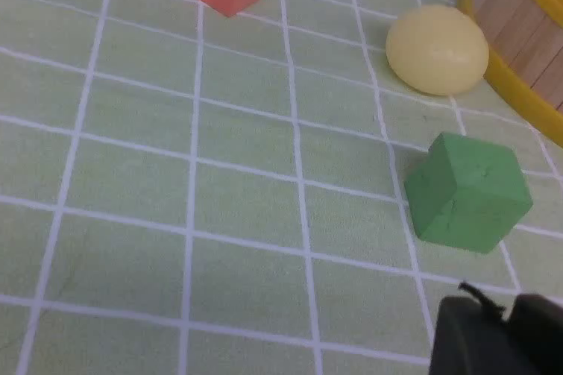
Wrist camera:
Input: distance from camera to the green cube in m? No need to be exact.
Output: around 0.27 m
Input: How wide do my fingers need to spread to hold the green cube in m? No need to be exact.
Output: around 0.05 m
